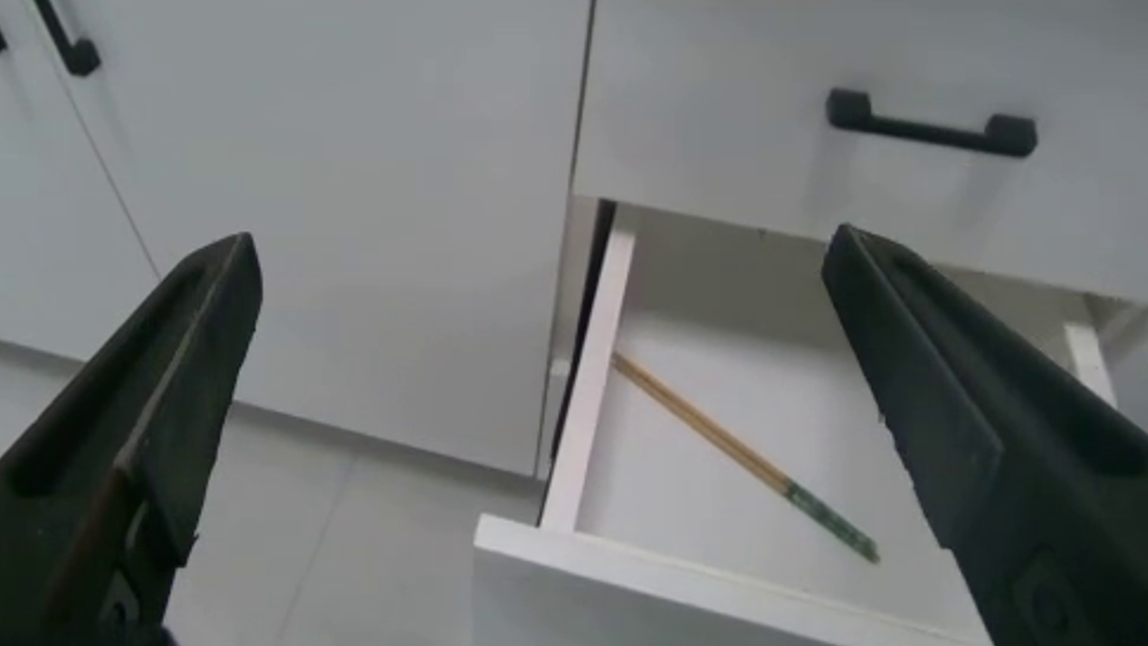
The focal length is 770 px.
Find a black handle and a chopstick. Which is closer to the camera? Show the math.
Black handle: at (931, 124), depth ≈ 38.7 cm
Chopstick: at (742, 457), depth ≈ 57.5 cm
Comparison: 38.7 < 57.5
Answer: black handle
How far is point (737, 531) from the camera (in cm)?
54.4
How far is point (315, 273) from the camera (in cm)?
61.4
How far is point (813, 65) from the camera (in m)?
0.379
